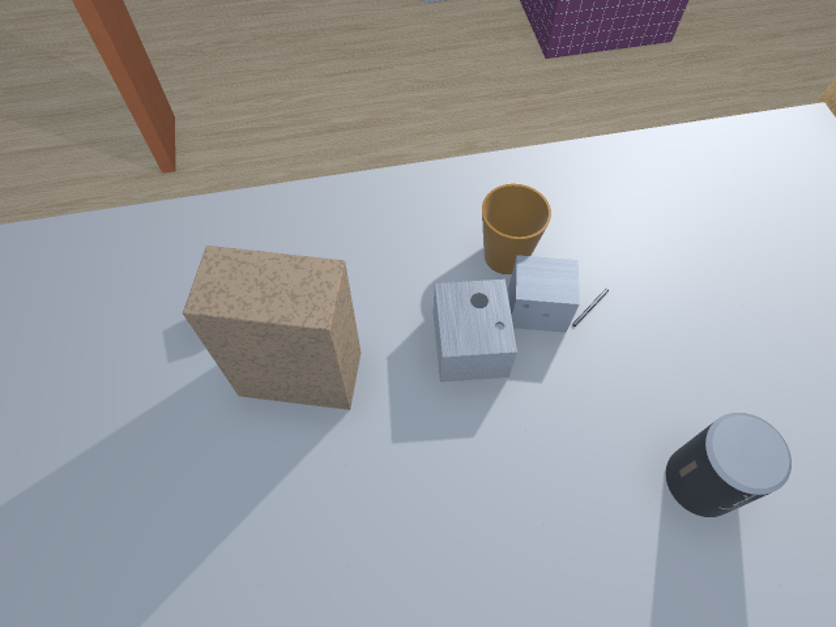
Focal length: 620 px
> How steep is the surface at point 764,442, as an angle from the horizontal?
About 0 deg.
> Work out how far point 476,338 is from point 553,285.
About 0.109 meters.
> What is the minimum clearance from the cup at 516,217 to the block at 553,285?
About 0.008 meters.
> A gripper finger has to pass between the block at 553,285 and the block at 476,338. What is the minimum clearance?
About 0.008 meters.
